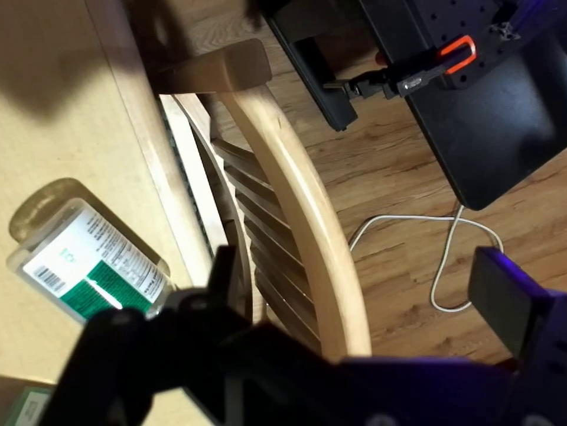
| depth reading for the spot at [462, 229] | 1575 mm. |
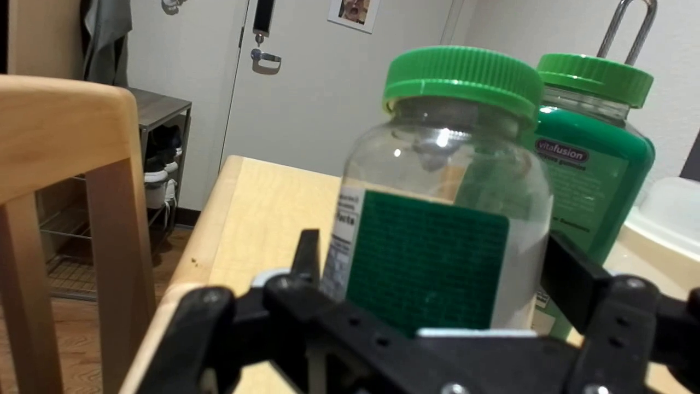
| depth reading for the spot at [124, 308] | 368 mm. |
